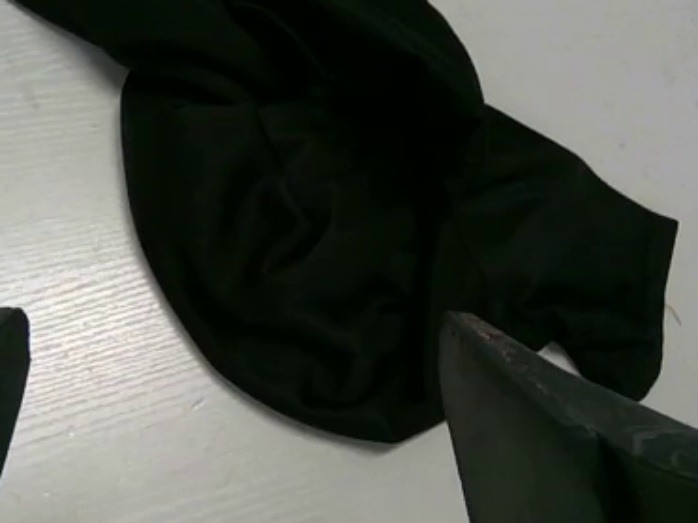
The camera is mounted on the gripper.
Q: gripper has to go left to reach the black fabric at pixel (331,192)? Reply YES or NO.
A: NO.
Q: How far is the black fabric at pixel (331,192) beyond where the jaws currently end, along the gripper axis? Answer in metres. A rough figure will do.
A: 0.16 metres.
